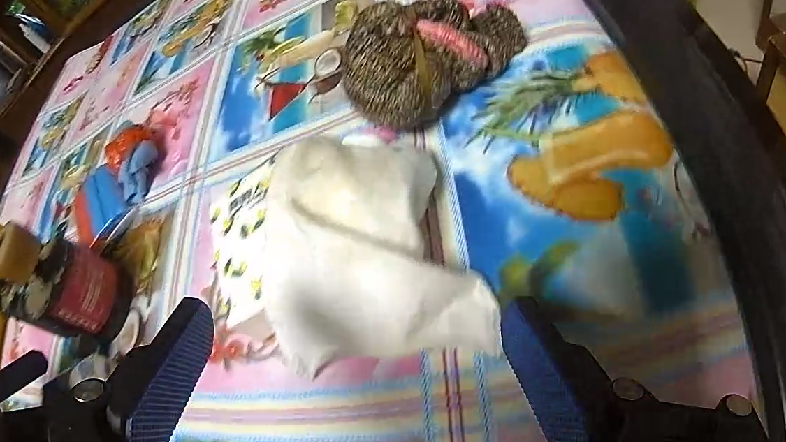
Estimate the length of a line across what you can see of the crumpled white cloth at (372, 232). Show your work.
Physical size ≈ 8.4 cm
Endpoints: (361, 139), (387, 359)
Apparent size = √((387 − 361)² + (359 − 139)²) = 222 px
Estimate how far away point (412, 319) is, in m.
0.14
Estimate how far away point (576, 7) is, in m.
0.19
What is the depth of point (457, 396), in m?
0.13
